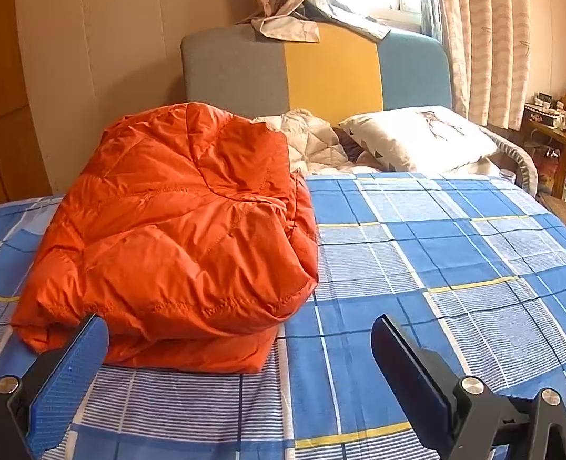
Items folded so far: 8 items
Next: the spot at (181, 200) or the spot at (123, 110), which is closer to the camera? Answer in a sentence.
The spot at (181, 200) is closest.
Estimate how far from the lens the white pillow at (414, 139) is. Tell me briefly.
Roughly 0.871 metres from the viewpoint.
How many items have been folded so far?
8 items
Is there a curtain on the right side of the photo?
Yes, a light-coloured curtain hangs on the right.
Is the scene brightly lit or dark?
It is brightly lit, with daylight coming from a window at the back.
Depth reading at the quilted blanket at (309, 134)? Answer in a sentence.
That's 1.029 metres.
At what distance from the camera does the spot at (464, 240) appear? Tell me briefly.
About 0.437 metres.
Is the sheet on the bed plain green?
No, it's a blue plaid.
